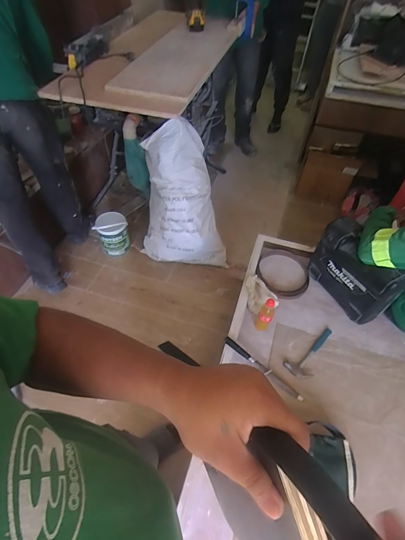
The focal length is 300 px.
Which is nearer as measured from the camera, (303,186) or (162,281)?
(162,281)

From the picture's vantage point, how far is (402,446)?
92.4cm

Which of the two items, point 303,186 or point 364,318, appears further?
point 303,186

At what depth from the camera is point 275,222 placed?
201.8cm

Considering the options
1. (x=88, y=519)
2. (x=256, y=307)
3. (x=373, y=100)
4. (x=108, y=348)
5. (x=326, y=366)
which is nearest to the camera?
(x=88, y=519)

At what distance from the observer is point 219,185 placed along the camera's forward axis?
207.3 centimetres

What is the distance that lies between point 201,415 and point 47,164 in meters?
1.51

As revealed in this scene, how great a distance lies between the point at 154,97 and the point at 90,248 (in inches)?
40.90

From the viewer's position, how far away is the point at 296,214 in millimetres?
2114

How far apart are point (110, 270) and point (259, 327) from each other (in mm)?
975

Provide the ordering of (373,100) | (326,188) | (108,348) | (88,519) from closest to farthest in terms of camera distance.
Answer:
(88,519), (108,348), (373,100), (326,188)

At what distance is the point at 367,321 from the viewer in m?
1.15

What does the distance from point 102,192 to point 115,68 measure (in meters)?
0.73

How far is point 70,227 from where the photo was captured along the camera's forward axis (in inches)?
67.27

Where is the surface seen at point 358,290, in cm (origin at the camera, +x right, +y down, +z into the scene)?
(56.3, 7.3, 107.8)

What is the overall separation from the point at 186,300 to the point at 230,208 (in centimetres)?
73.9

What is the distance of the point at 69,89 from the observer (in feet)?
4.10

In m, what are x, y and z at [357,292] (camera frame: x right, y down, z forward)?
(0.561, 0.081, 1.082)

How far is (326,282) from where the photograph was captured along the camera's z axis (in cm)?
121.2

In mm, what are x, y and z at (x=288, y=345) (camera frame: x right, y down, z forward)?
(320, 281, 1106)

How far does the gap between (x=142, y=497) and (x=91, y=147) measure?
1.99 meters

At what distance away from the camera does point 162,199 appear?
1553 mm

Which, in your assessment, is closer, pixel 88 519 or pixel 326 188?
pixel 88 519
